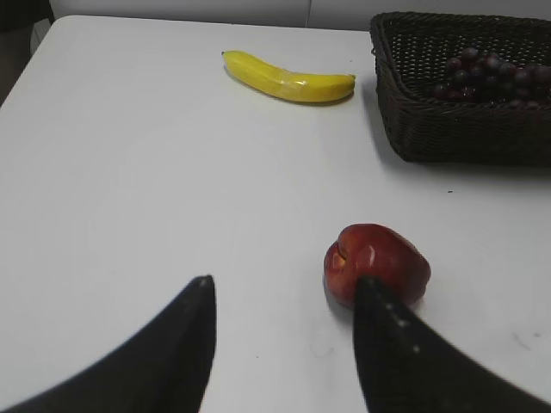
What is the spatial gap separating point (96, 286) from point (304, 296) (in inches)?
7.19

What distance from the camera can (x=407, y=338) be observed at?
0.277 ft

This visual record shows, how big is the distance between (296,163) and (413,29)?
227mm

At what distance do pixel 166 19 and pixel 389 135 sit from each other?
1.372ft

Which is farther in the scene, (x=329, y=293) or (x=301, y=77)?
(x=301, y=77)

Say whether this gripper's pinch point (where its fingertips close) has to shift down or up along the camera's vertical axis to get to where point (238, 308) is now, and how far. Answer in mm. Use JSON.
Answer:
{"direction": "down", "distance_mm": 67}

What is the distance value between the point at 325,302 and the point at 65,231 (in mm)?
255

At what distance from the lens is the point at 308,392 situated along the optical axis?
32.8 cm

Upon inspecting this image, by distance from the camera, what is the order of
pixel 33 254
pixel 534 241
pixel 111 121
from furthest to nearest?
1. pixel 111 121
2. pixel 534 241
3. pixel 33 254

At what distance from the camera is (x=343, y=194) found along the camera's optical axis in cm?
46.0

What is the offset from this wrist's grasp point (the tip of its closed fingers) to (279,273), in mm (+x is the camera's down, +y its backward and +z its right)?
(42, -273, -1)

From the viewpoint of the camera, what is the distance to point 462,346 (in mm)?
361

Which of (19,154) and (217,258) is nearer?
(217,258)

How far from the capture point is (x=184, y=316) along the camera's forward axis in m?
0.09

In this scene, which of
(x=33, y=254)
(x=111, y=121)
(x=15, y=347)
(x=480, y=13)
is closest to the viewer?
(x=15, y=347)

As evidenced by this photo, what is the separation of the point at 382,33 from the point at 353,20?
0.22 metres

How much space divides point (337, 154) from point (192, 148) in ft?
0.56

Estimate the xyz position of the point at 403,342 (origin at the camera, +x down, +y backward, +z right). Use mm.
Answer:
(29, -84, 25)

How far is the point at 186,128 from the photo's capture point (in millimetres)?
511

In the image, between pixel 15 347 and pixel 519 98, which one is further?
pixel 519 98

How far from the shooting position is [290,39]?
25.80 inches

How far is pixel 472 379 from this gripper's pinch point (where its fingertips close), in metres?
0.06

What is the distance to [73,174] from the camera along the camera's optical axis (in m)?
0.45

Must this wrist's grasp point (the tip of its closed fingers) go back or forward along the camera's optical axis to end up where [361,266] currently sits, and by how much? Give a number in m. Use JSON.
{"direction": "forward", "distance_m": 0.214}

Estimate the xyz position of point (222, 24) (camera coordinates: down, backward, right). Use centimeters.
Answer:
(-26.7, -67.0, -8.8)

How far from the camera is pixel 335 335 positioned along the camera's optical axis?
0.36m

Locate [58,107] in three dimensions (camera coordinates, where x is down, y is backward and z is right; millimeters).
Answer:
(-105, -519, -267)
